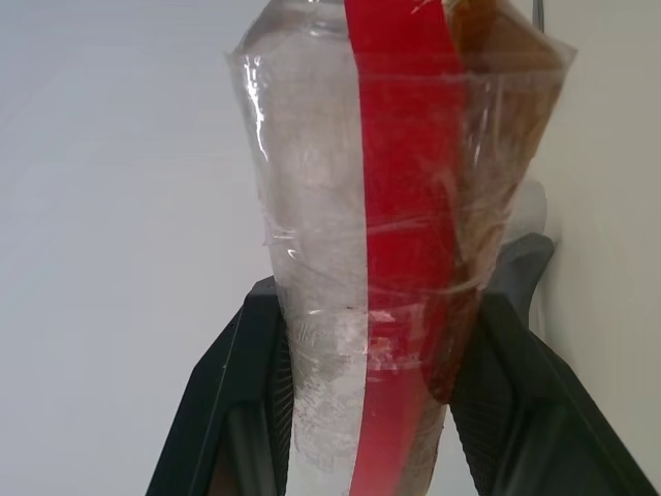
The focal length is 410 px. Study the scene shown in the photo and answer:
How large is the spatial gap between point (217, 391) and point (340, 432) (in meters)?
0.03

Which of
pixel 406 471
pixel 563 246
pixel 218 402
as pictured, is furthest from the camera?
pixel 563 246

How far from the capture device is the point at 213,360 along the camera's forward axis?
6.5cm

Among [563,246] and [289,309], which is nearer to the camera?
[289,309]

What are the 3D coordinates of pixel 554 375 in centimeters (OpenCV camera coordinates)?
(3.6, 2.0, 6.4)

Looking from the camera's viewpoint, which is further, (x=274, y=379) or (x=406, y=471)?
(x=406, y=471)

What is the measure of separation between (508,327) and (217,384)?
4.8 centimetres

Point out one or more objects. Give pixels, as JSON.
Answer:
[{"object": "clear bottle", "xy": [362, 238]}]

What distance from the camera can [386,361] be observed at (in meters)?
0.07

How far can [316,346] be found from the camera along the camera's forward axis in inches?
2.91

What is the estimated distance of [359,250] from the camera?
0.06 m

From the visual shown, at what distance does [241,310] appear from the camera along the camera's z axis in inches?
2.85

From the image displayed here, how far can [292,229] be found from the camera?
0.06 meters

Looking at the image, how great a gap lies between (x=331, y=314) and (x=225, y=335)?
18mm

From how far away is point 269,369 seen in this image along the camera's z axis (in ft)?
0.21

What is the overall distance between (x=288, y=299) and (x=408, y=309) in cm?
2.1

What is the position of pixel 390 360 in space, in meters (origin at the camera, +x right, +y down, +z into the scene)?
(0.011, 0.019, 0.070)

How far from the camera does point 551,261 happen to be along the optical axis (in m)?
0.45
